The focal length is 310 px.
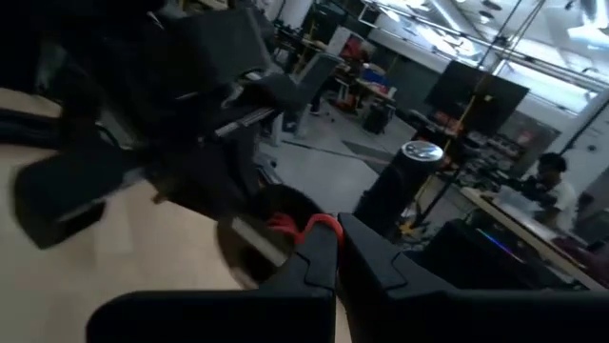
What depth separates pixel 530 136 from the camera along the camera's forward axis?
4363mm

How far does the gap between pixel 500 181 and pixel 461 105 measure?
68.3cm

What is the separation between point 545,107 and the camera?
428.8cm

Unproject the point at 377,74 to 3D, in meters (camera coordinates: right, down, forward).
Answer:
(1.260, -1.764, 5.534)

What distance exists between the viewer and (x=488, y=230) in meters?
2.20

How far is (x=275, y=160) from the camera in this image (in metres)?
3.06

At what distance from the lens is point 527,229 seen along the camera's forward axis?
1958 mm

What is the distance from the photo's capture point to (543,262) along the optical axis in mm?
2035

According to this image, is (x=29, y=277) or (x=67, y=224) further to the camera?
(x=29, y=277)

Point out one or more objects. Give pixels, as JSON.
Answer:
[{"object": "red wire", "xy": [318, 219]}]

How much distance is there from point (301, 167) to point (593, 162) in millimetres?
3755

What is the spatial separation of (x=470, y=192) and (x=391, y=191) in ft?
4.86

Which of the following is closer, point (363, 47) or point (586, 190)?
point (586, 190)

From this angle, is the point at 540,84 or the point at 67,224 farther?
the point at 540,84

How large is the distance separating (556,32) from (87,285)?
17.838 feet

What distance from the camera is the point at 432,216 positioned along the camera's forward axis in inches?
123.76

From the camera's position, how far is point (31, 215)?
0.13 m

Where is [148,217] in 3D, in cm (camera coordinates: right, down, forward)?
(-24.7, 6.9, 48.0)
